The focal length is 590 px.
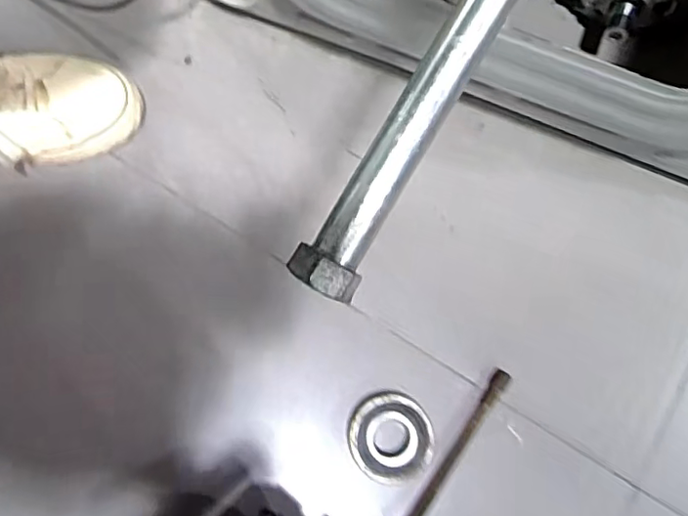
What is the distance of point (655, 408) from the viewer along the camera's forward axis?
502 millimetres

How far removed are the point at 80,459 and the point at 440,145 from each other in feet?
1.37

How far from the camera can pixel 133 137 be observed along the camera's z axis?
0.55 m

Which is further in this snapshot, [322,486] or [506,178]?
[506,178]

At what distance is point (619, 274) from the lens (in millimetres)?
531

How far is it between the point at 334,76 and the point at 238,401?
31.4 cm

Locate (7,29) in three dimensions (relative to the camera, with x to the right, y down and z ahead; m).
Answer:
(-0.320, -0.217, 0.566)

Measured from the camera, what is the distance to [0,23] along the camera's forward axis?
1.850 feet

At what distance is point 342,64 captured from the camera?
0.57m

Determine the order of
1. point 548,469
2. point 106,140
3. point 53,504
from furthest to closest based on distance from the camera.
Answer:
point 548,469 → point 106,140 → point 53,504

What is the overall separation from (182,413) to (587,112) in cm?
41.2

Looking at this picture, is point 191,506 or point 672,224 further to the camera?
point 672,224

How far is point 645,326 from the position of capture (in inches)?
20.54

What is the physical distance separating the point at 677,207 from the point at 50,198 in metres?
0.57

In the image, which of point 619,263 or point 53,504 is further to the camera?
point 619,263

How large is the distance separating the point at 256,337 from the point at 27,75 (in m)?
0.29

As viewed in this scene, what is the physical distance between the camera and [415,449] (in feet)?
1.57

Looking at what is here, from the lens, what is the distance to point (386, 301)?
1.736 ft

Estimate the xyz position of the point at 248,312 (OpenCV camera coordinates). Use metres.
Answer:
(-0.085, 0.048, 0.532)

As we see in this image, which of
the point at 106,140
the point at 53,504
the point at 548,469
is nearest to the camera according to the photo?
the point at 53,504

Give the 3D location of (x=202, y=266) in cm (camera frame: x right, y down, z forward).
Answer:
(-12.8, 0.8, 53.9)

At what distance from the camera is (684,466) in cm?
48.4

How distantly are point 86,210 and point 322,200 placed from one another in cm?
21.1
